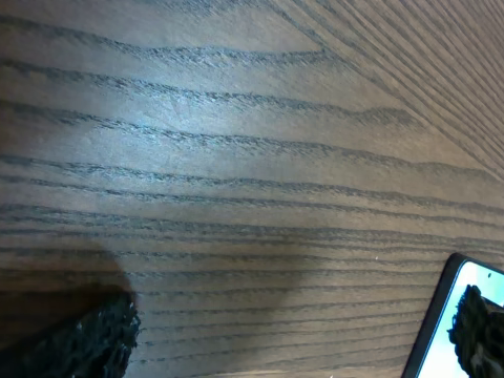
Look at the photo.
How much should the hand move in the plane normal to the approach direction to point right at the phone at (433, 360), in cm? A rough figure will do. Move the gripper 8 cm to the right and 10 cm down.
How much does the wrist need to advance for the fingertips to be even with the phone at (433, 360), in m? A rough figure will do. I'd say 0.06 m.
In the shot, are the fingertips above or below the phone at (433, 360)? The fingertips appear above the phone at (433, 360) in the shot.
